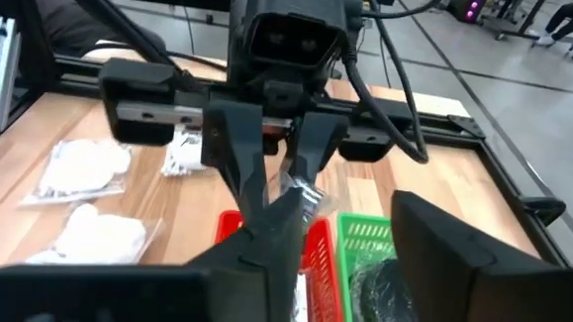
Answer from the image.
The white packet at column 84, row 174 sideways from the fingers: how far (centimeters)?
27.6 cm left
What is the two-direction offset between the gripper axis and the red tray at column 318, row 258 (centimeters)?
1.0 cm left / 17.8 cm down
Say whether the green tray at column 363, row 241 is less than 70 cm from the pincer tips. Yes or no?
Yes
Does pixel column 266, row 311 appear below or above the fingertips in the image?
Below
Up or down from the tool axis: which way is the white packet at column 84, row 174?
Down
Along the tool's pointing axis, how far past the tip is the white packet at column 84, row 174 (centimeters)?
Approximately 22.9 cm
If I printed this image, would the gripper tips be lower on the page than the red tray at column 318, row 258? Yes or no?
No
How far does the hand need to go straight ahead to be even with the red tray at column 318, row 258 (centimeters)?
Approximately 18.3 cm
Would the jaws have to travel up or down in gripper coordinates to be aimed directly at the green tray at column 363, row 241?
Down
